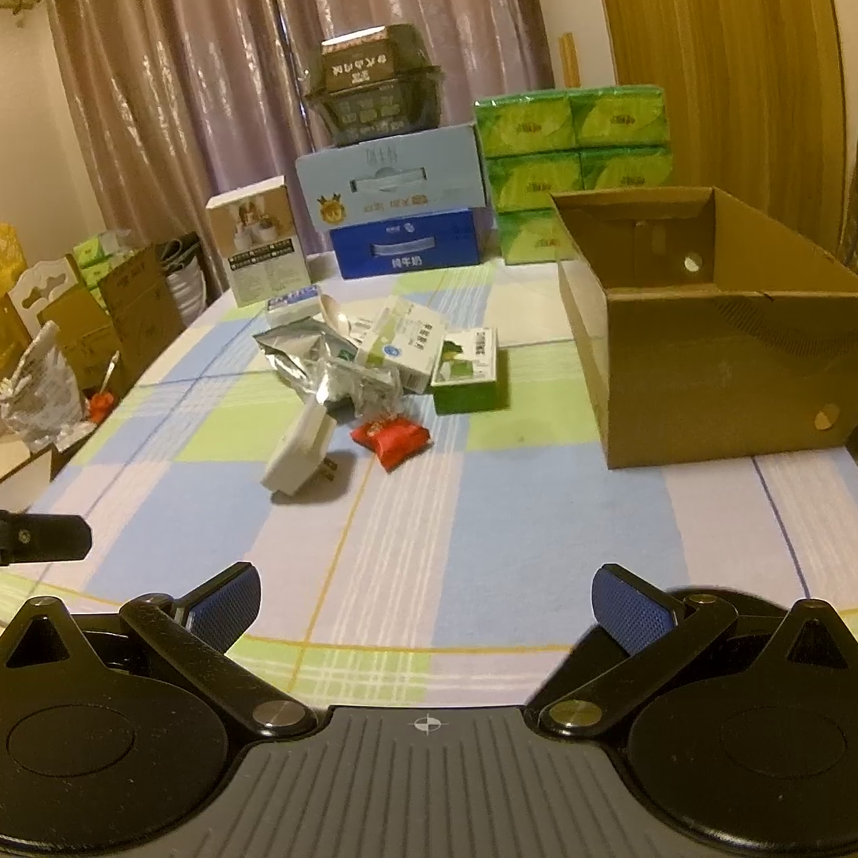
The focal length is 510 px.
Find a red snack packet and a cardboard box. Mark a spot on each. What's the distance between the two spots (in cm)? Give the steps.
Red snack packet: at (395, 440), depth ~ 40.2 cm
Cardboard box: at (426, 171), depth ~ 66.0 cm
Difference in the image plane ~ 39.3 cm
Depth difference = 66.0 - 40.2 = 25.8 cm
Distance = sqrt(difference in the image plane**2 + depth difference**2) = sqrt(39.3**2 + 25.8**2) = 47.0 cm
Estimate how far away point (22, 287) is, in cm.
120.3
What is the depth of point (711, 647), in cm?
6.9
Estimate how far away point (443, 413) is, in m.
0.45
